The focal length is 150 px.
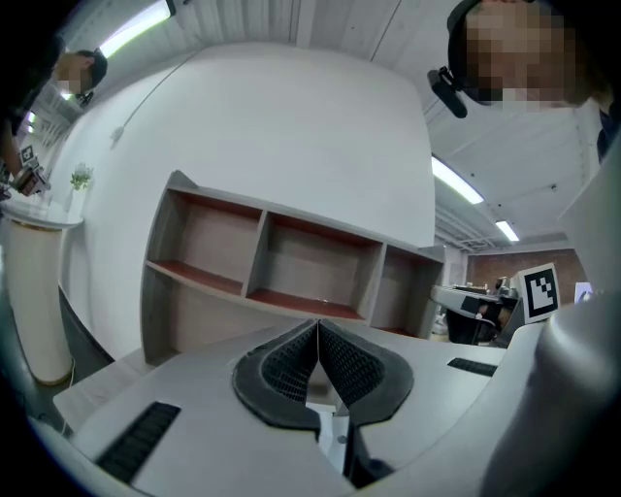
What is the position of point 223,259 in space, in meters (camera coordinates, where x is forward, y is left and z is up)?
(0.392, 0.254, -0.032)

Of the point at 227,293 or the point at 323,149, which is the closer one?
the point at 227,293

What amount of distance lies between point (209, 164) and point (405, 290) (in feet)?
2.591

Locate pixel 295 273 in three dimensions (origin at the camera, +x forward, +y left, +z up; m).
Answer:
(0.423, 0.044, -0.072)

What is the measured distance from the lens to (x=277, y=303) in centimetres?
31.6

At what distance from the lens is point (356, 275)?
1.433 feet

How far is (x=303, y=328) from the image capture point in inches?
3.46

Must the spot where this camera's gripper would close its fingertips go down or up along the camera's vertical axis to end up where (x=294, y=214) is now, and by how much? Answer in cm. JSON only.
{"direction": "up", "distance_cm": 12.8}

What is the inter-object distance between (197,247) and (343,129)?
0.641m

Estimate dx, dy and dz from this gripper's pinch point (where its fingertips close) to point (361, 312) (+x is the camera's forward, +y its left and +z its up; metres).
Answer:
(0.247, -0.125, -0.113)

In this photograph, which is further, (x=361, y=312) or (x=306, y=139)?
(x=306, y=139)

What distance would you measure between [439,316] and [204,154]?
274.4cm

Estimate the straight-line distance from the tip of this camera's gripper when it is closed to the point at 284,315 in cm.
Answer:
34.5

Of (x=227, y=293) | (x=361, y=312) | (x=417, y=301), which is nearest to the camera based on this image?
(x=227, y=293)

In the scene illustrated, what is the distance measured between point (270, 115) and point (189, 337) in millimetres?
816

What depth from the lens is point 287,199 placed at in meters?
0.420

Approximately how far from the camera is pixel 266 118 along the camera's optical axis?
0.407 m

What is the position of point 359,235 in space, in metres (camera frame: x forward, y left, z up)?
(0.328, -0.113, 0.031)

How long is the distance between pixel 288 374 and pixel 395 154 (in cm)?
70.6

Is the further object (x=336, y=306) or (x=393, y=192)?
(x=393, y=192)

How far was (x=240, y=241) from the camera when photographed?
402 millimetres

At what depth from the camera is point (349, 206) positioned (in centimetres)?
45.0

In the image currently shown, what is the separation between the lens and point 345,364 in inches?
2.85

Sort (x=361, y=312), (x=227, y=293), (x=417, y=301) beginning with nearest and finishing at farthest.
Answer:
(x=227, y=293) < (x=361, y=312) < (x=417, y=301)

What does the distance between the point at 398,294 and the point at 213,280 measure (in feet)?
1.890

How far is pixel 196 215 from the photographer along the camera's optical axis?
0.384m

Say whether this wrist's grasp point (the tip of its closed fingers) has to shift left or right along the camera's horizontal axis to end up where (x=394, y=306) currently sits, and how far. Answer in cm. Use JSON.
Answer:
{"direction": "right", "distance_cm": 28.5}
